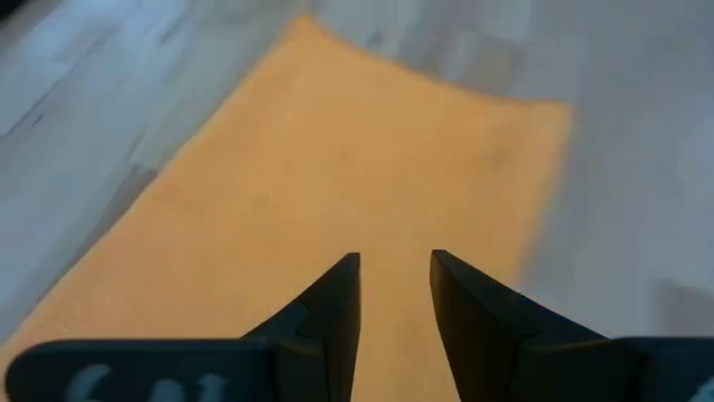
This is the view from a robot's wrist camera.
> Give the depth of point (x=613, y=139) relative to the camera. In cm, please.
22.6 centimetres
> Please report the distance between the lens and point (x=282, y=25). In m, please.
0.303 metres
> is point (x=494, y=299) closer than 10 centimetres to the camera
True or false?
True
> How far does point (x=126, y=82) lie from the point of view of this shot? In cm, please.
28.2 centimetres
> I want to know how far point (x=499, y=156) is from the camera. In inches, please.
8.9 inches
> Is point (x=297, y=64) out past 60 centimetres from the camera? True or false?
False
